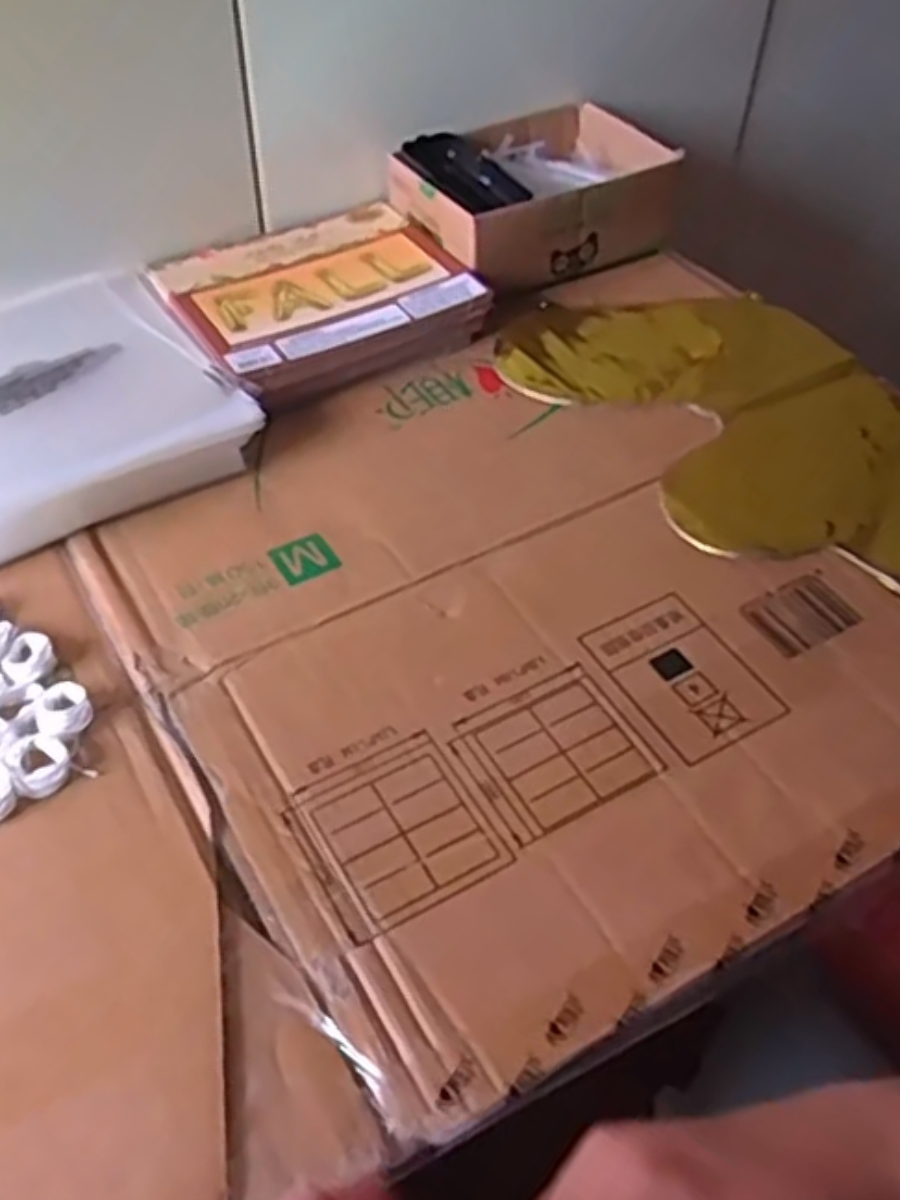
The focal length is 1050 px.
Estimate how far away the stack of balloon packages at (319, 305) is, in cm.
74.0
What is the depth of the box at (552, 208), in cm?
81.3
